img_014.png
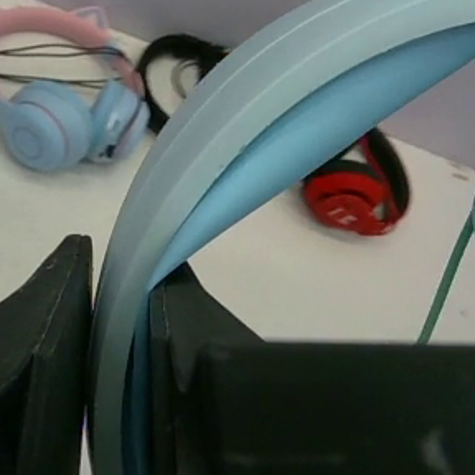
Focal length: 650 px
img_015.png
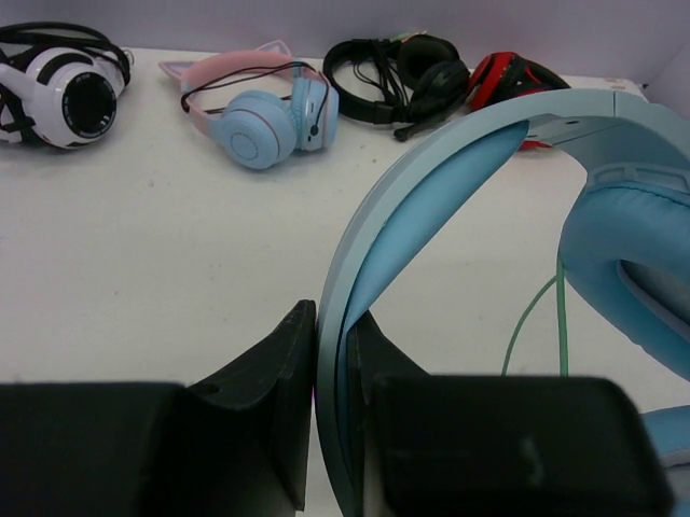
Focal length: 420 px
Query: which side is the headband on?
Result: right
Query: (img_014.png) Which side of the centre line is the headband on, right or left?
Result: left
